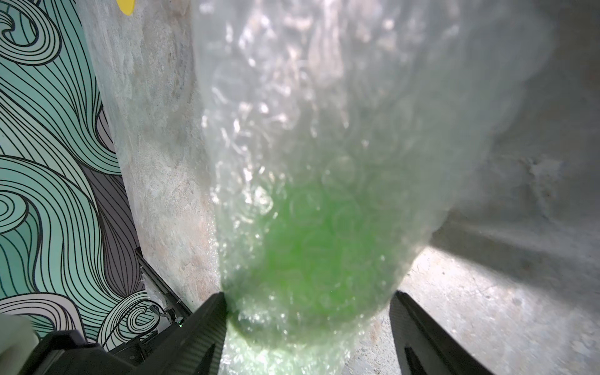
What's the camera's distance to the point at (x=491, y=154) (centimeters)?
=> about 8.9 cm
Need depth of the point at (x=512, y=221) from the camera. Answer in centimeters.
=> about 9.0 cm
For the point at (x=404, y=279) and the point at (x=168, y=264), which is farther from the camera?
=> the point at (x=168, y=264)
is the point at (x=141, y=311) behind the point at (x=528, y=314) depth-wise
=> yes
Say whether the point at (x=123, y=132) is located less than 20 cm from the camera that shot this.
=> no
